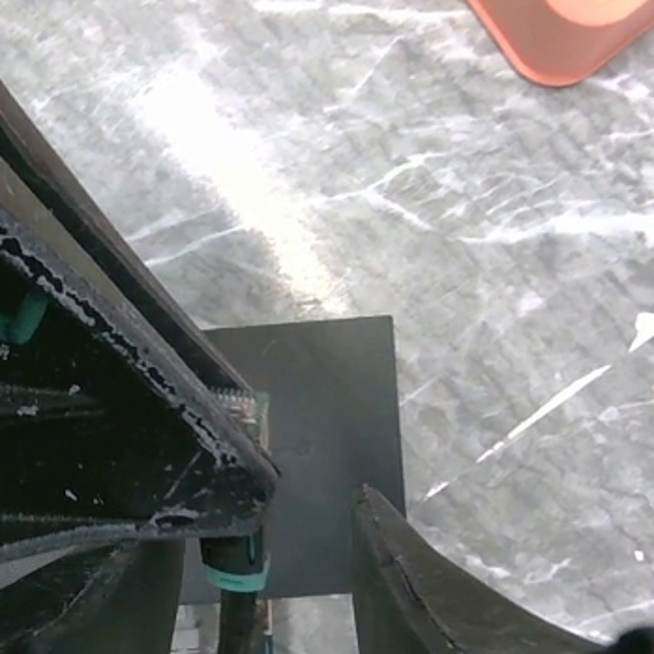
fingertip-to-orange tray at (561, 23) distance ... 21 centimeters
